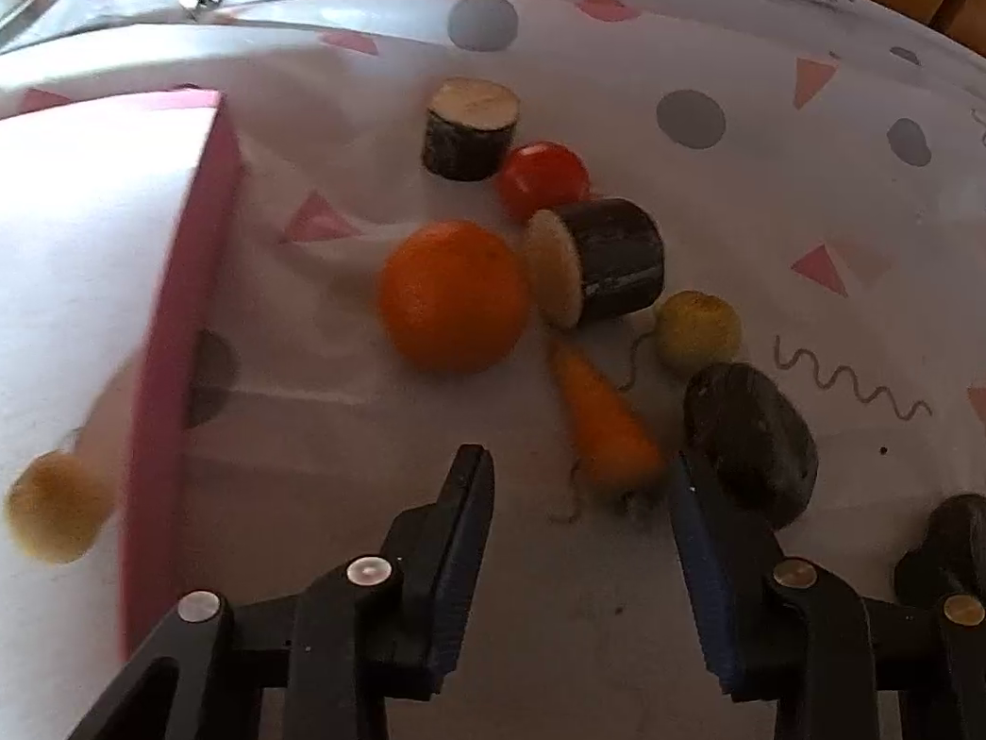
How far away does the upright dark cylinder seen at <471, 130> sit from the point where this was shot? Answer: 17.9 centimeters
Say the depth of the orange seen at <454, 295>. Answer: 13.5 centimeters
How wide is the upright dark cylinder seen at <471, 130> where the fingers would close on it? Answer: 3.0 centimeters
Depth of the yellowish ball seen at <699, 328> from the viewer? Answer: 16.1 centimeters
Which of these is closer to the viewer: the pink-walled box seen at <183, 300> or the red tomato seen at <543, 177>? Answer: the pink-walled box
